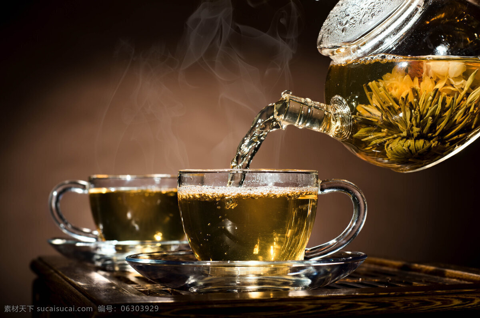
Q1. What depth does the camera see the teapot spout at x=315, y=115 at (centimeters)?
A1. Approximately 49.2cm.

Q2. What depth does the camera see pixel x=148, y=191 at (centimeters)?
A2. Approximately 62.0cm.

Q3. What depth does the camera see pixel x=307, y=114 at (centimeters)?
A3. Approximately 48.9cm.

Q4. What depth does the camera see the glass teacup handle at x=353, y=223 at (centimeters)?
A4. Approximately 47.8cm.

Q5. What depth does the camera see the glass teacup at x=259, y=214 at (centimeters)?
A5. Approximately 46.3cm.

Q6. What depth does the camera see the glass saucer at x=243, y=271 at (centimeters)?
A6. Approximately 43.6cm.

